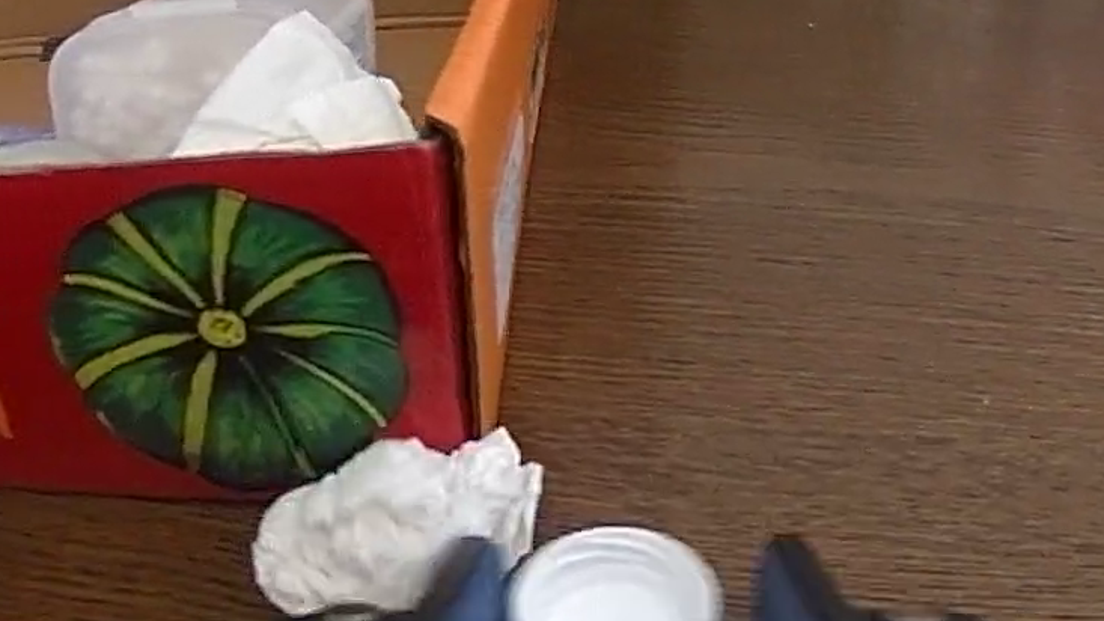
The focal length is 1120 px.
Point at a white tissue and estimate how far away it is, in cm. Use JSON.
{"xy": [366, 537], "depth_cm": 15.0}
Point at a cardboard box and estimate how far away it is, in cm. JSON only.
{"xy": [240, 312], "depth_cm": 16.2}
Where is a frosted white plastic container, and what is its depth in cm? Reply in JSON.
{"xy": [140, 68], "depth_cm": 23.2}
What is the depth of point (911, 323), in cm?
23.5
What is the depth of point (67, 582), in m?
0.173
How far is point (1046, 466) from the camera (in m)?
0.198
